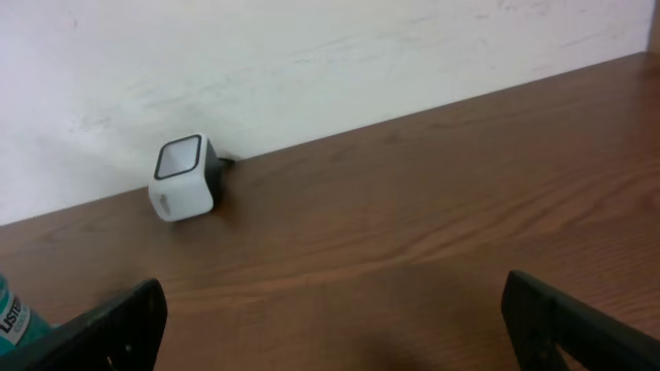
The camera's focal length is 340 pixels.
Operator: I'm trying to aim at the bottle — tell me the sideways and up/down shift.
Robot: 253 millimetres left and 153 millimetres down, then it's aligned.
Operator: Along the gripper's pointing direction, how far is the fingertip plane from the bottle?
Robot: Approx. 128 millimetres.
